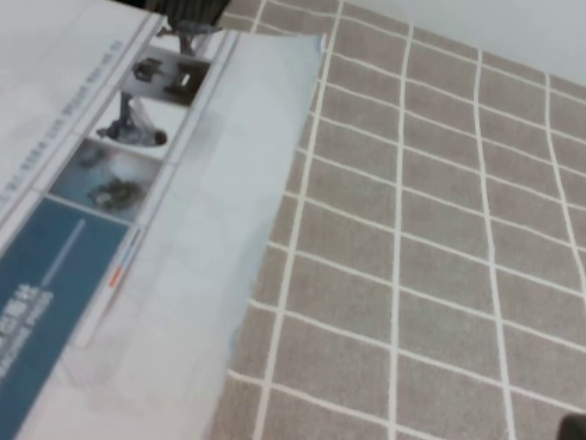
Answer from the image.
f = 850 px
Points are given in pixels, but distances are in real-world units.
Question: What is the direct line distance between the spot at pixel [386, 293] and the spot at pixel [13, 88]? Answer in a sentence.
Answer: The vector from the spot at pixel [386, 293] to the spot at pixel [13, 88] has a length of 19.5cm.

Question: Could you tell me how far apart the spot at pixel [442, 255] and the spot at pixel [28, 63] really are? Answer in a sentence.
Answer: Measured in 3D, the distance from the spot at pixel [442, 255] to the spot at pixel [28, 63] is 23.0cm.

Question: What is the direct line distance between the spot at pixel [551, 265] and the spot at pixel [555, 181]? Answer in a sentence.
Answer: A straight line from the spot at pixel [551, 265] to the spot at pixel [555, 181] would be 8.3cm long.

